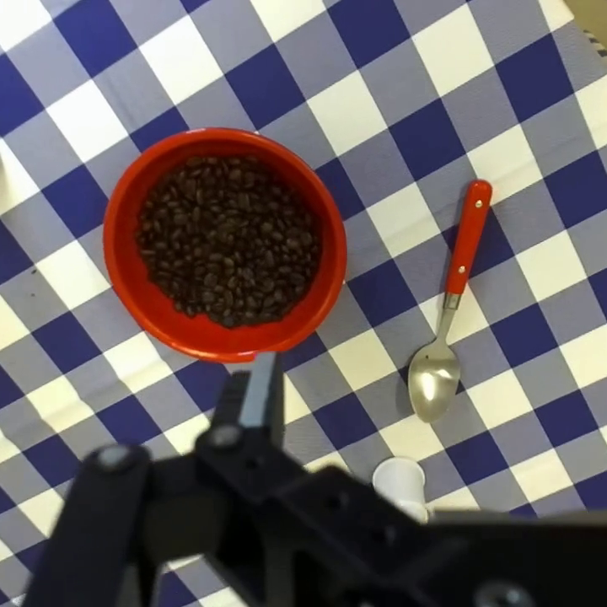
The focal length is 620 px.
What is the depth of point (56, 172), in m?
0.46
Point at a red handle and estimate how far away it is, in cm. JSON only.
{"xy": [478, 195], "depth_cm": 44.7}
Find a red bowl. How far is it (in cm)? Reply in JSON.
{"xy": [201, 338], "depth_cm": 45.7}
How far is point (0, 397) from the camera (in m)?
0.53
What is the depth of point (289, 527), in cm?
9.2
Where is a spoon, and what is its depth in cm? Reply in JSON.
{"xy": [432, 365], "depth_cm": 48.9}
